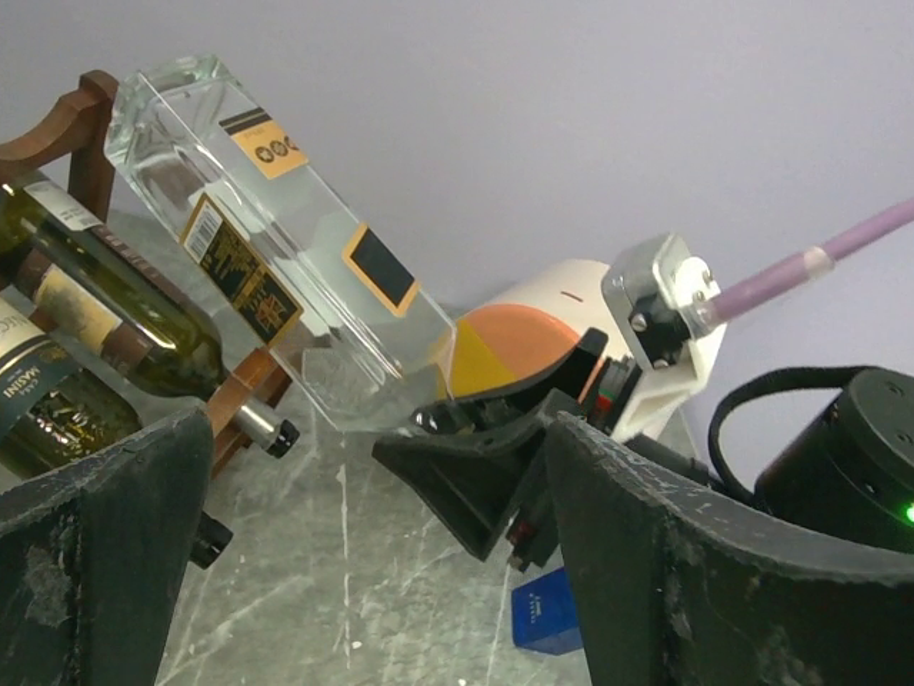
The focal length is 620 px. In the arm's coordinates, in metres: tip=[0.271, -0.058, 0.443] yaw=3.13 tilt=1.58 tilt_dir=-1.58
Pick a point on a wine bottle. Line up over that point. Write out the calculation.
Wine bottle: at (27, 229)
Going straight down, the gripper lands: below the picture
Gap right in the picture ≈ -0.158 m
Gap up in the picture ≈ 0.246 m
Picture right, in the arm's axes = (cos(yaw), sin(yaw)) = (cos(3.13), sin(3.13)) = (-1.000, 0.012)
Picture up, in the arm's axes = (-sin(yaw), cos(yaw)) = (-0.012, -1.000)
Move = gap right * picture right + gap up * picture up = -0.158 * (-1.000, 0.012) + 0.246 * (-0.012, -1.000) = (0.155, -0.248) m
Goal = tip + move = (0.271, -0.058) + (0.155, -0.248) = (0.426, -0.306) m
Length of the move = sqrt(0.155^2 + (-0.248)^2) = 0.292 m
Lined up to begin with (within 0.02 m)? 0.292 >= 0.02, so no
